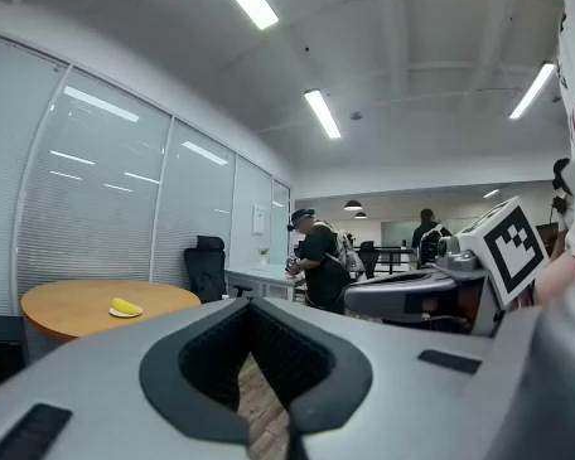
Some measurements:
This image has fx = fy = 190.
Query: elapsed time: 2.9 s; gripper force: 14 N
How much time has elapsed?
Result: 2.9 s
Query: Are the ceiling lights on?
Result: Yes, they are on.
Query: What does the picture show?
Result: An office seen from a gripper camera, with a round wooden table holding a yellow object on a white plate, glass partitions with blinds, and people wearing backpacks in the background.
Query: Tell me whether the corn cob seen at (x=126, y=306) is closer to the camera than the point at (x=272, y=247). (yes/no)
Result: yes
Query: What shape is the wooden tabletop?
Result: Round
